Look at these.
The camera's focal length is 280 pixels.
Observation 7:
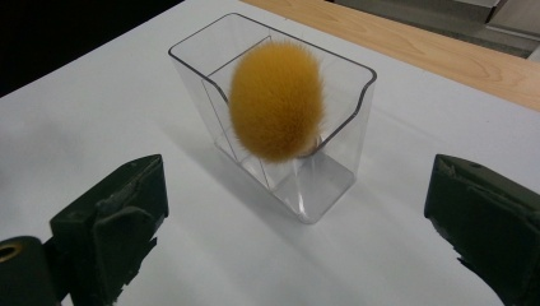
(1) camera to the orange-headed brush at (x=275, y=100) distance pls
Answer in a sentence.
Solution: The depth is 7.1 cm.
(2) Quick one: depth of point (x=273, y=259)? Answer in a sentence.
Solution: It's 19.3 cm away.
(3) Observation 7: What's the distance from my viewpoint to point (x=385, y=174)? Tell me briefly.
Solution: Maybe 21.9 cm.
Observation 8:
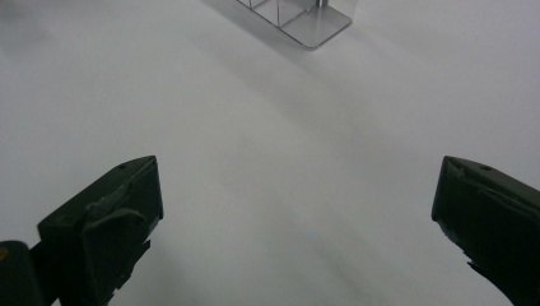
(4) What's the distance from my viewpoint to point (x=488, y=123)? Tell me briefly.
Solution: 20.0 cm from the camera.
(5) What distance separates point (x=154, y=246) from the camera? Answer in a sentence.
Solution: I'd estimate 17.4 cm.
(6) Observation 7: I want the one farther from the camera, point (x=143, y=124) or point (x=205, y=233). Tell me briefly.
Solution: point (x=143, y=124)
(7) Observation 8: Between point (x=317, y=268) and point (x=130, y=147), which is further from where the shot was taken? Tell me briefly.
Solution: point (x=130, y=147)
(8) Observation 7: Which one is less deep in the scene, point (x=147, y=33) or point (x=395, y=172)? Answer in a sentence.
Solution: That's point (x=395, y=172).
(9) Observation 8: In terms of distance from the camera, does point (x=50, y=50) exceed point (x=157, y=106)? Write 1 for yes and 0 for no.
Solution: 1
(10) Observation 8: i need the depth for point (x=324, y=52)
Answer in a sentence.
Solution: It's 24.3 cm away.
